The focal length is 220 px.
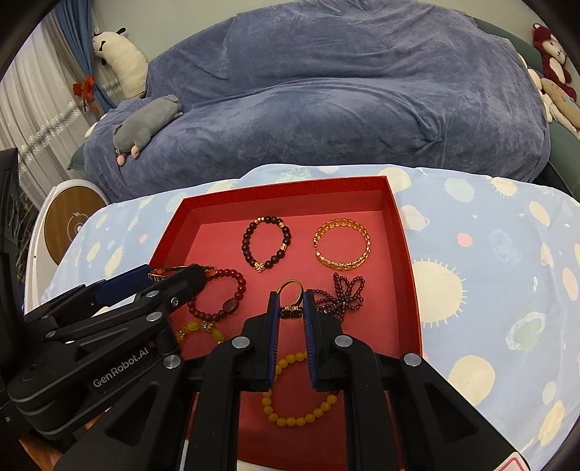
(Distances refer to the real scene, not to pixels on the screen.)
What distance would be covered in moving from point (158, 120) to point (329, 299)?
1.17 meters

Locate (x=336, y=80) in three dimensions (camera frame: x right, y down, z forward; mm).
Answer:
(182, -658, 716)

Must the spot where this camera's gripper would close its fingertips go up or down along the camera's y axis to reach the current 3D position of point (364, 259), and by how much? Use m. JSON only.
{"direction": "up", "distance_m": 0.022}

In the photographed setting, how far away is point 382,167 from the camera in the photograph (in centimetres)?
26.8

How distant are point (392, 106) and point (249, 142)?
0.48m

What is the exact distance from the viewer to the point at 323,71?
30.04 inches

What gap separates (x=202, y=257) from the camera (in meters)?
0.26

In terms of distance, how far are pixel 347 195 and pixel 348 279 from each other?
0.09m

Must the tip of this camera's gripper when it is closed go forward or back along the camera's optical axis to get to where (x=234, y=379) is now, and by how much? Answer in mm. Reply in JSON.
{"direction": "back", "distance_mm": 71}

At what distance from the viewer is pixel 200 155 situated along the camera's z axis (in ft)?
2.41

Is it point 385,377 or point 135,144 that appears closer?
point 385,377

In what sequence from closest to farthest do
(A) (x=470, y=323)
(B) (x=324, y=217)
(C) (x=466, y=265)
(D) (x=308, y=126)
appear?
(A) (x=470, y=323) < (C) (x=466, y=265) < (B) (x=324, y=217) < (D) (x=308, y=126)

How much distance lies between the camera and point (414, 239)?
0.667ft

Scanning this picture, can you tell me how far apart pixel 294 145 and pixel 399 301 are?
61.7cm

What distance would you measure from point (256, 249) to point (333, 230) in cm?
8.5

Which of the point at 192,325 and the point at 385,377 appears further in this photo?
the point at 192,325

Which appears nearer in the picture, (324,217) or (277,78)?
(324,217)

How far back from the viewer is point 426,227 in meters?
0.21

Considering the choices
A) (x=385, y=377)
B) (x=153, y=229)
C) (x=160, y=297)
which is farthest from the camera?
(x=153, y=229)

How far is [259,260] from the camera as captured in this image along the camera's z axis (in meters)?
0.23

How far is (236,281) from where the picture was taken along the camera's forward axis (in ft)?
0.73

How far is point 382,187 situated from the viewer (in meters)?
0.21

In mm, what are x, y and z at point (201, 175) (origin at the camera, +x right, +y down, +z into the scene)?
(-342, -262, 786)

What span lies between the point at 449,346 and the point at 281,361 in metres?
0.14

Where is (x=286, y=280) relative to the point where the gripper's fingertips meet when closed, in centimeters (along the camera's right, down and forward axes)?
(-0.6, -0.2, 8.3)

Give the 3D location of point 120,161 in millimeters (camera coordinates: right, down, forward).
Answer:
(-850, -410, 822)

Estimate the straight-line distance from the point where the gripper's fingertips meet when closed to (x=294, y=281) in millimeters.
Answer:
70
